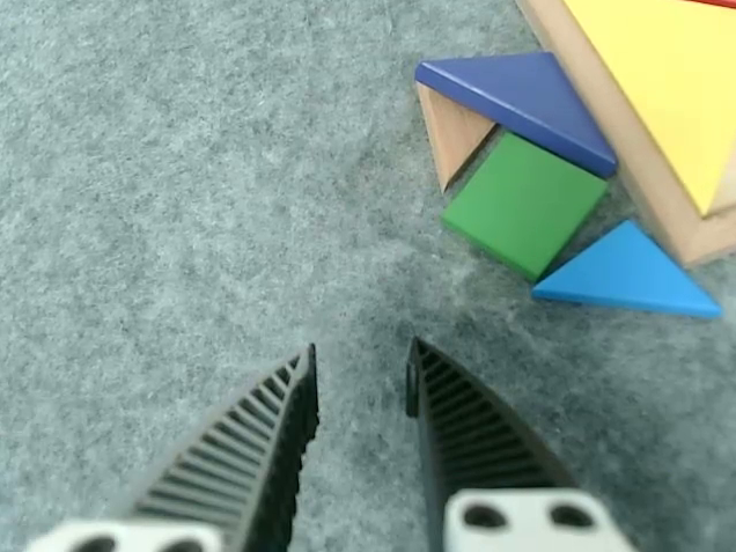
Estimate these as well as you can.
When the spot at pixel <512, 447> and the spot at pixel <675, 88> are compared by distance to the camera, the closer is the spot at pixel <512, 447>.
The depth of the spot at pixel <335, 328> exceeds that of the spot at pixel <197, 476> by 7.6 cm.
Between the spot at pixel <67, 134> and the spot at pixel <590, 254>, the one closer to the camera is the spot at pixel <590, 254>.
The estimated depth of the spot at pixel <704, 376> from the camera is 13.5 cm.
